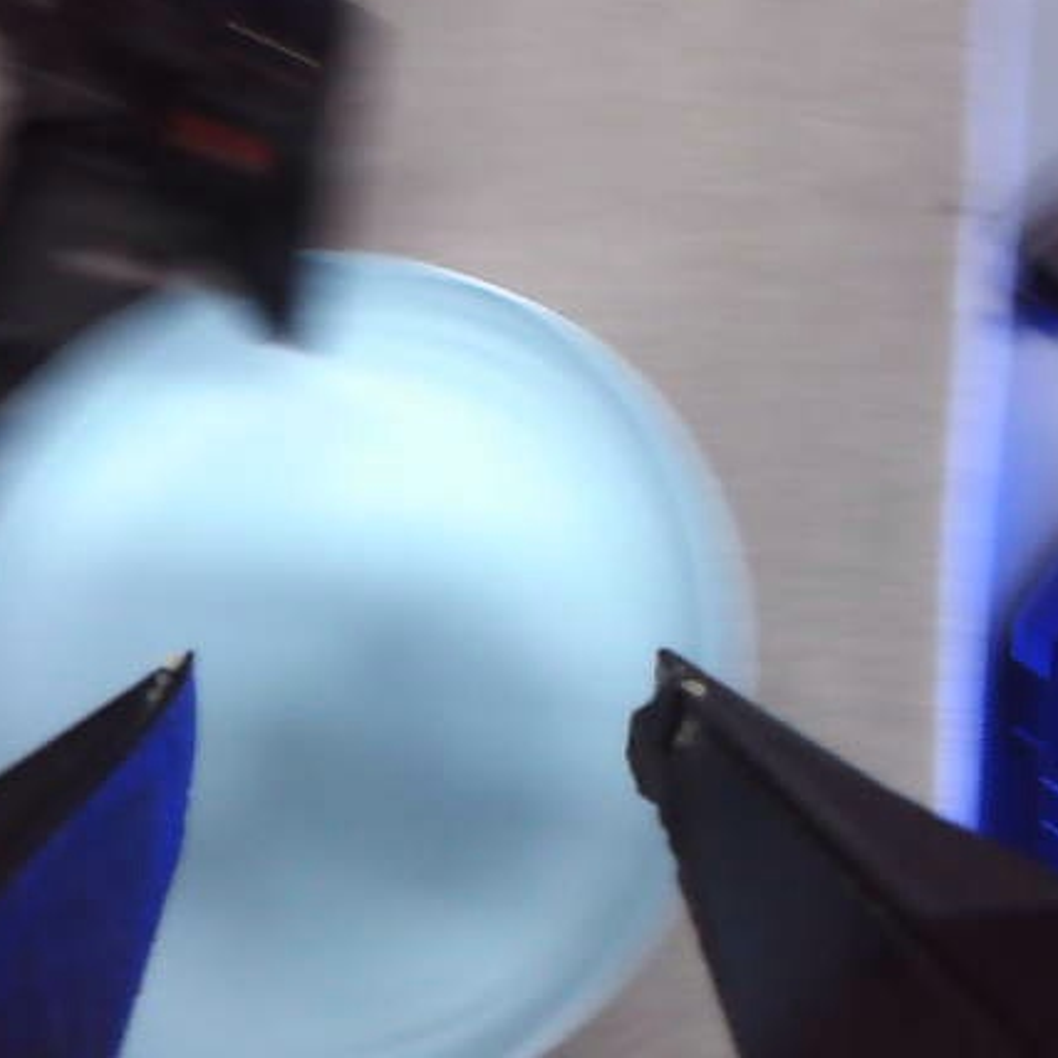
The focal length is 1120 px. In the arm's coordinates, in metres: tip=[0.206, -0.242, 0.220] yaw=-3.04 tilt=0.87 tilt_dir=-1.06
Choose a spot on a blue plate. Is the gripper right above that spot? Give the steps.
Blue plate: pixel (422, 531)
Going straight down, the gripper lands at: (748, 846)
Gap right in the image ~ -0.075 m
Gap up in the image ~ 0.086 m
Image right, in the arm's axes = (cos(yaw), sin(yaw)) = (cos(-3.04), sin(-3.04)) = (-0.995, -0.101)
Image up, in the arm's axes = (-sin(yaw), cos(yaw)) = (0.101, -0.995)
Move = gap right * image right + gap up * image up = -0.075 * (-0.995, -0.101) + 0.086 * (0.101, -0.995) = (0.083, -0.078) m
Goal = tip + move = (0.206, -0.242) + (0.083, -0.078) = (0.289, -0.320) m
Distance to move = sqrt(0.083**2 + (-0.078)**2) = 0.114 m
Lined up (within 0.02 m)? 0.114 >= 0.02, so no
